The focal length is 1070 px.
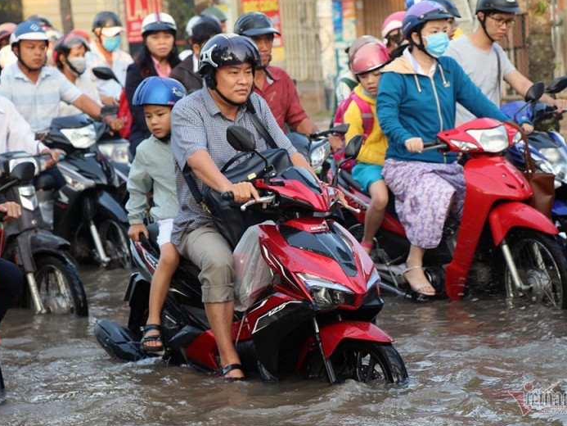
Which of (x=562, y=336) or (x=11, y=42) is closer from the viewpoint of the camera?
(x=562, y=336)

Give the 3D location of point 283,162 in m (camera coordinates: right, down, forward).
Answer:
(0.00, -0.26, 5.57)

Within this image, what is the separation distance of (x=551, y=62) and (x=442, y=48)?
476cm

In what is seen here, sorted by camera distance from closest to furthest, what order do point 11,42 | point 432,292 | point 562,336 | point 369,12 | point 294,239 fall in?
point 294,239
point 562,336
point 432,292
point 11,42
point 369,12

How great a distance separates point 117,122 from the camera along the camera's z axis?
34.5ft

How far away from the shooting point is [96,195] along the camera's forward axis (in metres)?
9.87

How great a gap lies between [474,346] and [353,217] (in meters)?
2.38

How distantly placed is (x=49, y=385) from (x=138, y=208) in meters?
1.20

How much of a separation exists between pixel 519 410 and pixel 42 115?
6294mm

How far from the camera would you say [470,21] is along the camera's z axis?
45.2 ft

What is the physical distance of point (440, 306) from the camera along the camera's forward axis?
750 cm

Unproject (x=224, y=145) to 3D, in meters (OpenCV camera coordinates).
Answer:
(-0.32, -0.36, 5.78)

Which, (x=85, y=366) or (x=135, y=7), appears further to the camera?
(x=135, y=7)

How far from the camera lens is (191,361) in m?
6.16

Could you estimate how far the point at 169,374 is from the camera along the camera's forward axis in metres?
6.22

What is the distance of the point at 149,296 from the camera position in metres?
6.43

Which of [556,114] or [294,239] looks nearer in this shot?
[294,239]

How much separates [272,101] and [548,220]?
8.04 ft

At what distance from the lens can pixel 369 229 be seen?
26.0 feet

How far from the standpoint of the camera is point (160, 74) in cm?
993

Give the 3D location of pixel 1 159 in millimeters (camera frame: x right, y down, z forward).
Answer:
(-2101, -399, 8019)

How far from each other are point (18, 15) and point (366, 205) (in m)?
21.9

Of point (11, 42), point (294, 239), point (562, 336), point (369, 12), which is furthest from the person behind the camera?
point (369, 12)
